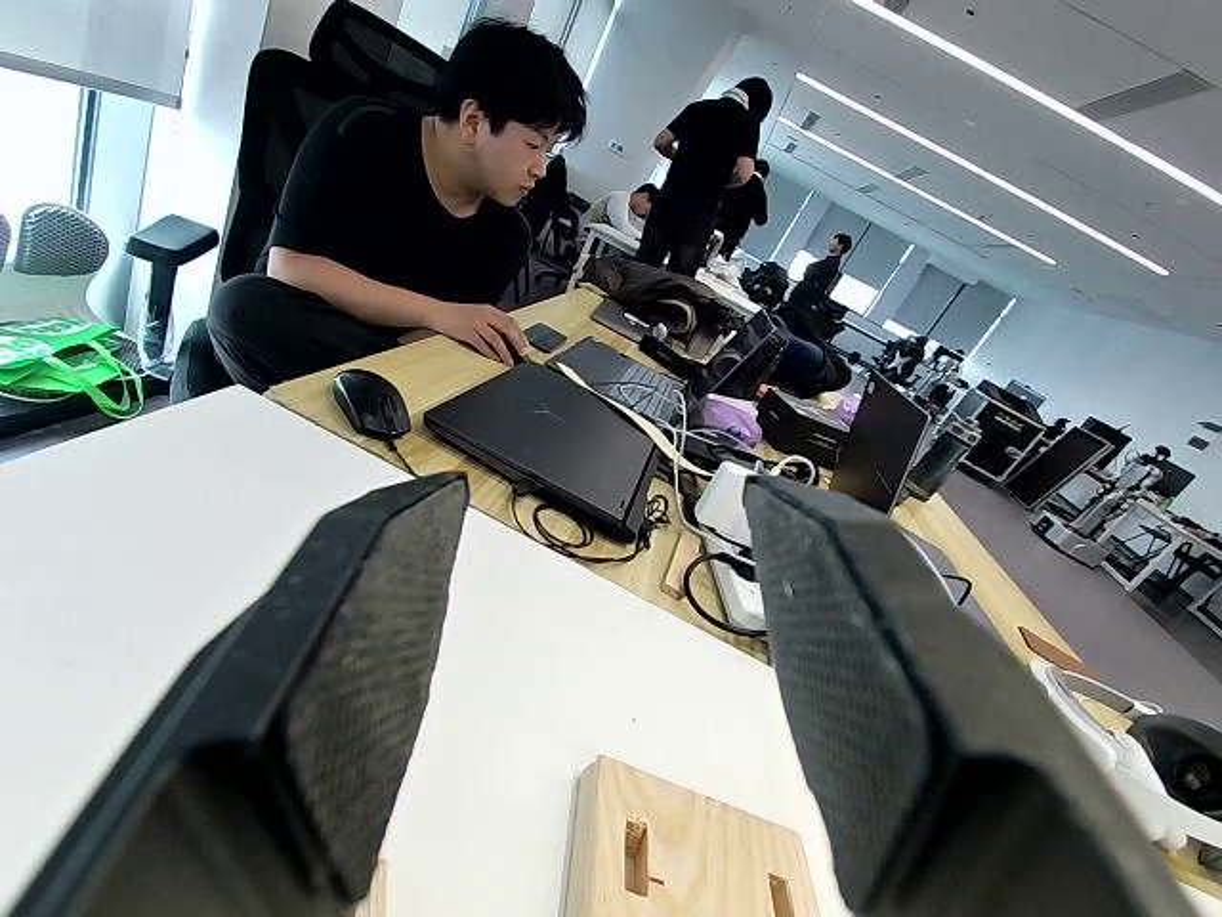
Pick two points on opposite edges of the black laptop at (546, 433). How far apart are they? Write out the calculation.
Real size ≈ 24.3 cm
Opposite edges: (472, 390), (645, 491)
Apparent size = sqrt((645 - 472)^2 + (491 - 390)^2) = 200 px
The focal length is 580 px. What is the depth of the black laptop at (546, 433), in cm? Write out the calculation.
Depth = focal length * real size / apparent size = 580 * 24.3 / 200 = 70.5 cm
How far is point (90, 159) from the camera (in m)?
1.31
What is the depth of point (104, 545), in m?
0.33
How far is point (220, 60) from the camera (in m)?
1.19
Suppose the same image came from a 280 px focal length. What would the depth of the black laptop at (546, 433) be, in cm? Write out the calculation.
Depth = focal length * real size / apparent size = 280 * 24.3 / 200 = 34.0 cm
